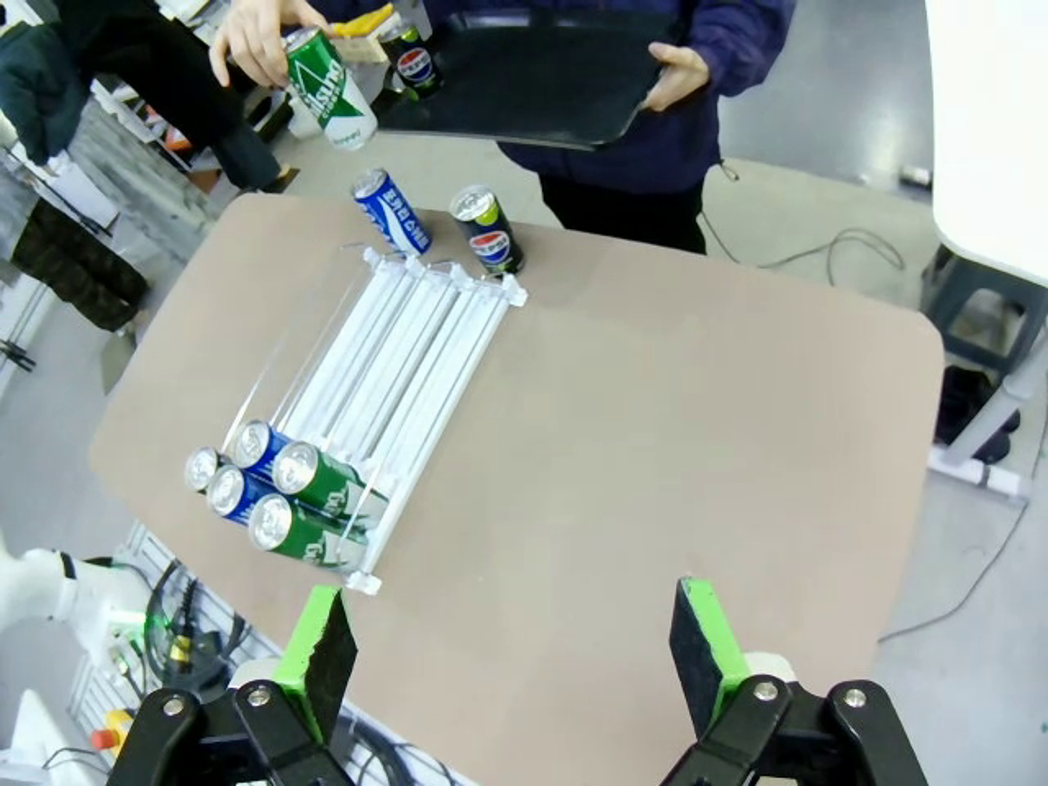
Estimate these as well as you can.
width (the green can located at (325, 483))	5.1 cm
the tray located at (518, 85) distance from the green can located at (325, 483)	50.8 cm
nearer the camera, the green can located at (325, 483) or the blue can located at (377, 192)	the green can
